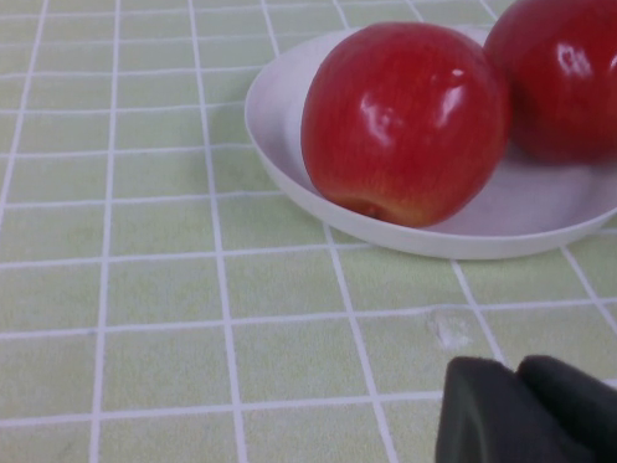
[INFO] straight-line distance the apple located at [405, 127] to the white plate located at [535, 207]: 94 millimetres
[INFO] which nearer the white plate or the apple located at [405, 127]: the apple
[INFO] the apple located at [405, 127] aperture needed: 80 millimetres
